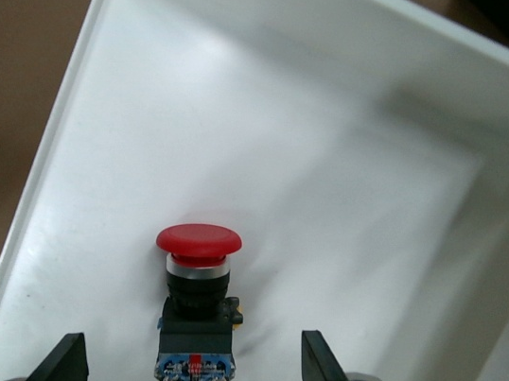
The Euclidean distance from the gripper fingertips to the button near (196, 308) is 1.3 cm.
